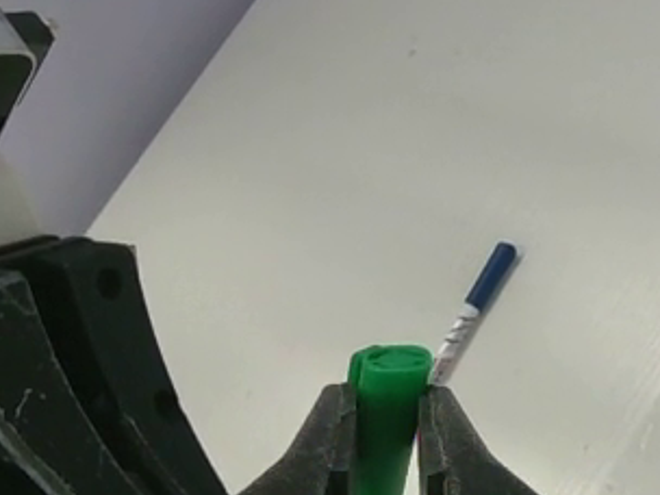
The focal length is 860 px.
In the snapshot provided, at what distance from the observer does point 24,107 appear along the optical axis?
76.1 cm

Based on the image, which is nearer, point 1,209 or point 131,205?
point 1,209

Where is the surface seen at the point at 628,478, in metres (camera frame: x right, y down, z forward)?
(0.139, 0.108, 0.381)

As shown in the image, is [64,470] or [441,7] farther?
[441,7]

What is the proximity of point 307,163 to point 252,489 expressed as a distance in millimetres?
553

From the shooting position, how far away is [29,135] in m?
0.769

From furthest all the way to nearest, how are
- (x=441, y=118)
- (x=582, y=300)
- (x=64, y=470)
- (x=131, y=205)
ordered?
1. (x=131, y=205)
2. (x=441, y=118)
3. (x=582, y=300)
4. (x=64, y=470)

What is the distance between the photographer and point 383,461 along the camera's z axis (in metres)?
0.141

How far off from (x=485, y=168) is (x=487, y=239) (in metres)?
0.055

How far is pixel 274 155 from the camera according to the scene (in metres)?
0.672

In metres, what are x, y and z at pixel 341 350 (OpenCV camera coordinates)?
(0.008, 0.064, 0.527)

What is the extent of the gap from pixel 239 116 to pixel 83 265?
1.765ft

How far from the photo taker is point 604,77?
515 millimetres

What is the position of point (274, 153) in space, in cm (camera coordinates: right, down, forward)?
(-4.2, -7.2, 67.3)

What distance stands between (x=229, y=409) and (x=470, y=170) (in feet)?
0.722

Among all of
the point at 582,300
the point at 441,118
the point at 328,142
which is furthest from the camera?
the point at 328,142

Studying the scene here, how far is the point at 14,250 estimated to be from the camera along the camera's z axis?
21.1 centimetres

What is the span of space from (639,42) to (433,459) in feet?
1.534

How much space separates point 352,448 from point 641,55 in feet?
1.484

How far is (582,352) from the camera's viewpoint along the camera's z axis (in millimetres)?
429

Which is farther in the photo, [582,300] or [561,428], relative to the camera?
[582,300]

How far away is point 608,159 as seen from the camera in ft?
1.580

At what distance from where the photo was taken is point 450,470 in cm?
9.9
